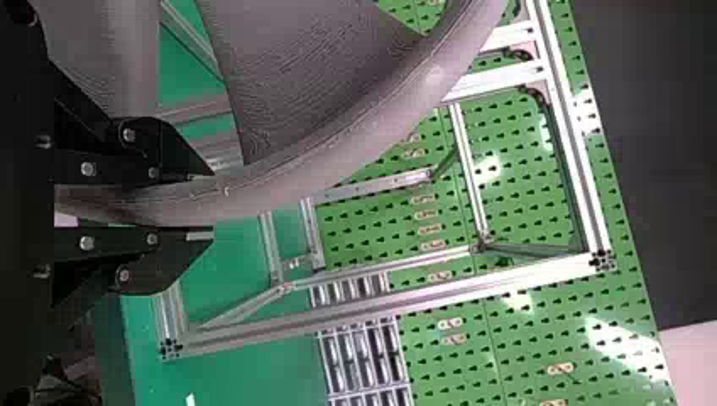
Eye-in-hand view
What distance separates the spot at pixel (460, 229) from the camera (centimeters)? 116.5
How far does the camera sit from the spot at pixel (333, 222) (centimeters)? 119.0
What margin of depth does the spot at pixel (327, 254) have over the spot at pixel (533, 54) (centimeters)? 83.4
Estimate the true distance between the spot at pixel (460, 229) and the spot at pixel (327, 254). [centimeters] 43.6
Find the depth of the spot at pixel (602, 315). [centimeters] 112.5
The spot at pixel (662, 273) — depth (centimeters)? 118.4
